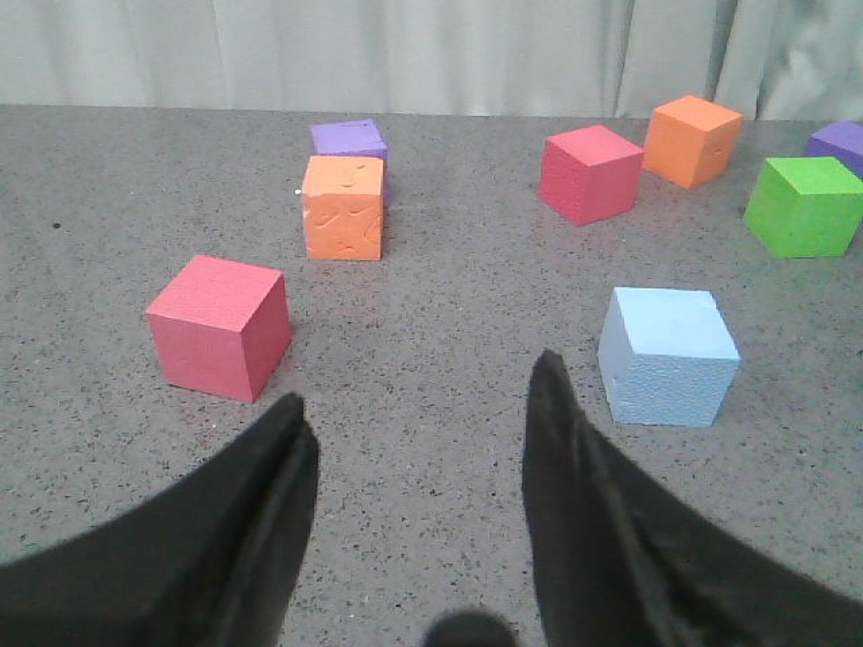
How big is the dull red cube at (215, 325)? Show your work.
Physical size ≈ 9.3 cm
Edges: (146, 311), (288, 341)
Size in pixels = √((288 − 146)² + (341 − 311)²) = 145 px
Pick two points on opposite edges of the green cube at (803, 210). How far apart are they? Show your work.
Physical size ≈ 8.1 cm
Edges: (803, 158), (803, 256)
Size in pixels = 256 − 158 = 98 px
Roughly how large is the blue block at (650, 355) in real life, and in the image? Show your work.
Physical size ≈ 8.7 cm
Edges: (598, 353), (739, 361)
Size in pixels = √((739 − 598)² + (361 − 353)²) = 141 px
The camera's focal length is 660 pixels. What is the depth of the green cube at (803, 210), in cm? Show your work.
Depth = focal length × physical size ÷ size in pixels = 660 × 8.1 ÷ 98 = 54.6 cm
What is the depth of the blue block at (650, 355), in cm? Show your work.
Depth = focal length × physical size ÷ size in pixels = 660 × 8.7 ÷ 141 = 40.7 cm
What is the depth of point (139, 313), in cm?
48.0
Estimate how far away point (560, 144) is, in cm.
57.5
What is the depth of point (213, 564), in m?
0.07
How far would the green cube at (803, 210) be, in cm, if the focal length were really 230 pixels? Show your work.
Depth = focal length × physical size ÷ size in pixels = 230 × 8.1 ÷ 98 = 19.0 cm
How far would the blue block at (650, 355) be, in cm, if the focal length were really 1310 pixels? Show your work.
Depth = focal length × physical size ÷ size in pixels = 1310 × 8.7 ÷ 141 = 80.8 cm
